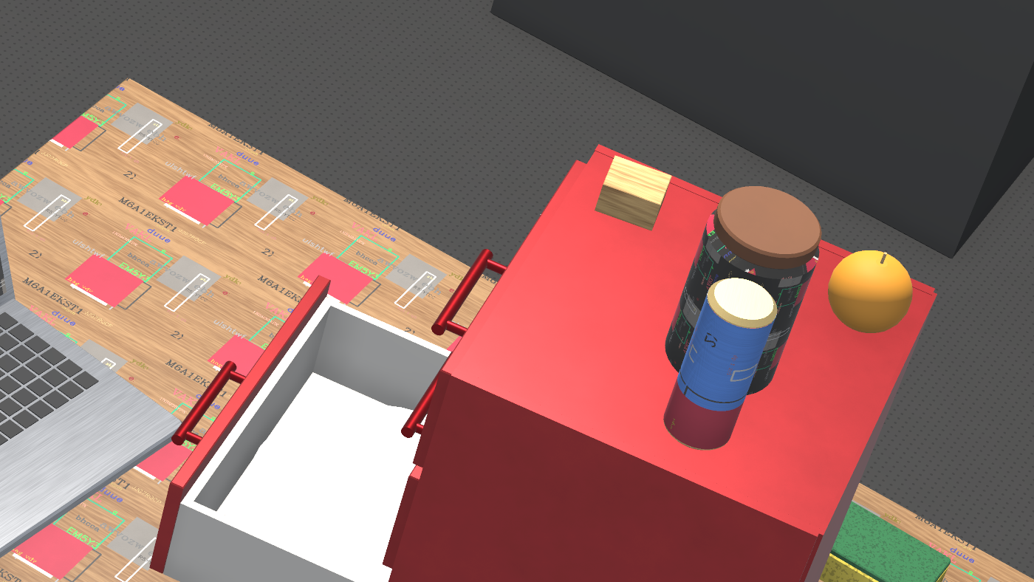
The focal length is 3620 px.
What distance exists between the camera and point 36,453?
3035mm

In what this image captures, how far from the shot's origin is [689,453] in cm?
271.3

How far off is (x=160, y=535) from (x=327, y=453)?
0.704ft

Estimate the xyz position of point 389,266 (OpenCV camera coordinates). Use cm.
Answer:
(-11.8, -2.3, 334.1)

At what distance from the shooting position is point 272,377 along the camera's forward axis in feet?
10.017

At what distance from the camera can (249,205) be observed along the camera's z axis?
3359 mm

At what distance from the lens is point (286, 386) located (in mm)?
3101

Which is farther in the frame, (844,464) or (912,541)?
(912,541)

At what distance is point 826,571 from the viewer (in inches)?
124.03

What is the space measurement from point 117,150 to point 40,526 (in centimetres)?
51.2

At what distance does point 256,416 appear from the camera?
9.927ft

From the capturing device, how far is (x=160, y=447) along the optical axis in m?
3.087

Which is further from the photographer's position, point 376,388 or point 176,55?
point 176,55

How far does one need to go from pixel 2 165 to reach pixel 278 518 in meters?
1.432

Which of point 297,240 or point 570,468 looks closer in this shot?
point 570,468

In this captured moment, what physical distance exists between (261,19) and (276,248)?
4.609ft

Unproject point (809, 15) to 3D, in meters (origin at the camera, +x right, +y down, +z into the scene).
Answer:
(0.369, -0.348, 4.564)
